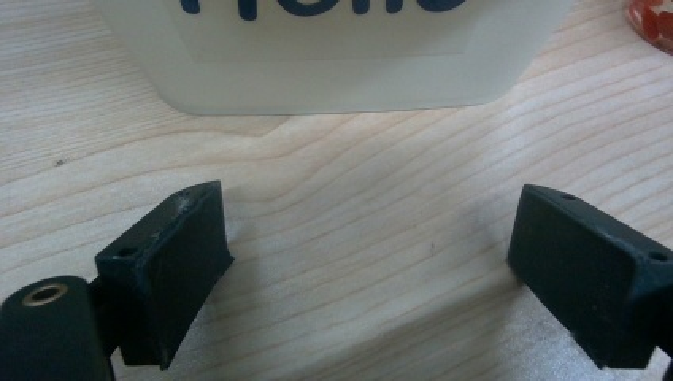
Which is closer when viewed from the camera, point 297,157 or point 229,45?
point 229,45

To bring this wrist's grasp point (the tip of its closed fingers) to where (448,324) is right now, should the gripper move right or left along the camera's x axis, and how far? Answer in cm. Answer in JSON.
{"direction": "right", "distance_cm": 2.1}

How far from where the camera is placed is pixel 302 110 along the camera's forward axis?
120 mm

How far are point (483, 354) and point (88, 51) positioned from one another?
0.178m

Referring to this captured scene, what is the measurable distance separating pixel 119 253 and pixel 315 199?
0.058 meters

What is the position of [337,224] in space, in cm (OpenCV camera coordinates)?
(0.0, 1.0, 10.6)

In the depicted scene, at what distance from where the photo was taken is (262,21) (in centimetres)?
8.6

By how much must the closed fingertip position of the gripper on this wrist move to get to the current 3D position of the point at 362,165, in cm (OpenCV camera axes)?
(-0.1, -1.6, 0.1)

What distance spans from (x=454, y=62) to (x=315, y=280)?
77mm

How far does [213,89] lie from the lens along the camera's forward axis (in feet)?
0.356

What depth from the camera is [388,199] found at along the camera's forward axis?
0.109 meters

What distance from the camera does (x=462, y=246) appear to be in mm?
102

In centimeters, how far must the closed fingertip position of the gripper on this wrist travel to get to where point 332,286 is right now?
2.7

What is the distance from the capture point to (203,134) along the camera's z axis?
121 millimetres

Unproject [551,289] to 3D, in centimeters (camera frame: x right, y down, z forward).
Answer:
(4.8, 2.2, 7.7)

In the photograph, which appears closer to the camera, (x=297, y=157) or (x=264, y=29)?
(x=264, y=29)

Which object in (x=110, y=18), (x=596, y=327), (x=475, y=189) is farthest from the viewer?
(x=475, y=189)

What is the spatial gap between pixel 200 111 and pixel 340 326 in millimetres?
85

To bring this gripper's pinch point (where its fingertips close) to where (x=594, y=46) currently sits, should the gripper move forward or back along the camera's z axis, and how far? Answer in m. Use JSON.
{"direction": "forward", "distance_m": 0.025}

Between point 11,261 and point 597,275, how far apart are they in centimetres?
15.1

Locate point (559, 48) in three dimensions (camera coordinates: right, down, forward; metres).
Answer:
(0.090, -0.058, 0.138)

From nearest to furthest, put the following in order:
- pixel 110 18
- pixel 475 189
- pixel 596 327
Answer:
pixel 596 327, pixel 110 18, pixel 475 189

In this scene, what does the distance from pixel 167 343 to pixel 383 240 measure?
0.202 feet

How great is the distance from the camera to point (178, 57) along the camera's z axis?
0.316 ft

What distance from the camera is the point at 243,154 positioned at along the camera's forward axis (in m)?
0.117

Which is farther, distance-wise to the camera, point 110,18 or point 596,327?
point 110,18

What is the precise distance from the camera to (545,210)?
7.8 cm
